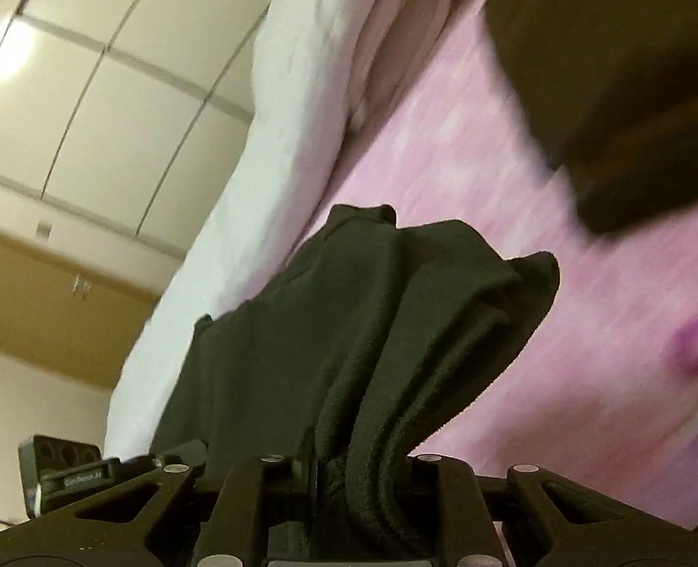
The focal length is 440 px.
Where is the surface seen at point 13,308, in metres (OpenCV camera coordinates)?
(-1.838, 0.093, 1.899)

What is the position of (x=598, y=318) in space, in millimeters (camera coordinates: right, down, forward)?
(233, 28, 361)

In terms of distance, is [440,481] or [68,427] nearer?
[440,481]

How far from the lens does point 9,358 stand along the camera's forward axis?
196.1 cm

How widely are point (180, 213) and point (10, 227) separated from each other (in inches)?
37.53

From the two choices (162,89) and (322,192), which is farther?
(162,89)

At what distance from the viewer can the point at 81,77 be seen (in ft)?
5.566

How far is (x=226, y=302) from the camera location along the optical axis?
100.6cm

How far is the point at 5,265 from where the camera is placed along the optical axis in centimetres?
179.9

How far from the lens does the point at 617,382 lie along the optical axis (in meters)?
0.321

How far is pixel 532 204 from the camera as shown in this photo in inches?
19.14

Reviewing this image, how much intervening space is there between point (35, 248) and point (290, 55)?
1787mm

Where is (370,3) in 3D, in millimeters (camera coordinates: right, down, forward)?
(43, -527, 704)

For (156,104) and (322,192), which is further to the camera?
(156,104)

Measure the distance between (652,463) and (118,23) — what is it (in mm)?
2331

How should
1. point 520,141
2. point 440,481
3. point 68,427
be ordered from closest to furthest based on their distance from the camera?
1. point 440,481
2. point 520,141
3. point 68,427

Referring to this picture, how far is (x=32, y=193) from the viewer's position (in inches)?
73.42

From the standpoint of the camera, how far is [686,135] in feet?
0.801

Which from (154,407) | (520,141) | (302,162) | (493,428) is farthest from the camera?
(154,407)

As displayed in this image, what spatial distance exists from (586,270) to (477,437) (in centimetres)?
20.7

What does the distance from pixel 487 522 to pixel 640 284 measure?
363 mm

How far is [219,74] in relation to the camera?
72.95 inches

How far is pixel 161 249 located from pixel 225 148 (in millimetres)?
613
